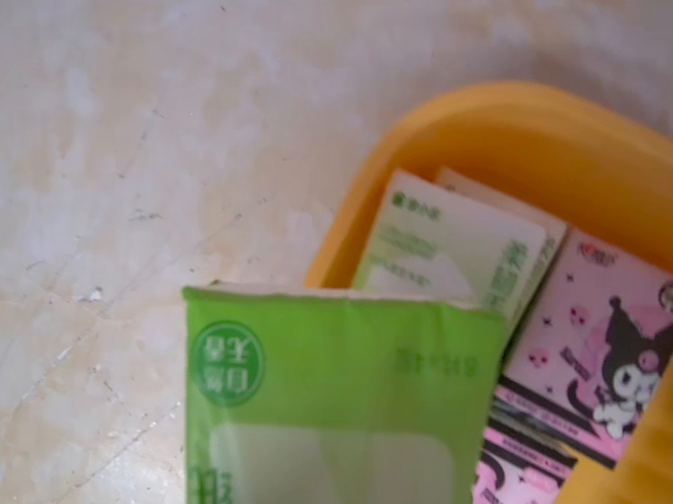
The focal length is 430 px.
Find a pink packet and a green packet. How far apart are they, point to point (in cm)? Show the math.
Pink packet: pixel (613, 314), depth ≈ 16.3 cm
Green packet: pixel (311, 416), depth ≈ 6.2 cm
Offset across the image ≈ 11.7 cm
Depth offset = 16.3 − 6.2 = 10.1 cm
Straight-line distance = √(offset across the image² + depth offset²) = √(11.7² + 10.1²) = 15.5 cm
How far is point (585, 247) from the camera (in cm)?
16.5
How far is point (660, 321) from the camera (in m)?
0.162
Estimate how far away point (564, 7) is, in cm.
19.3
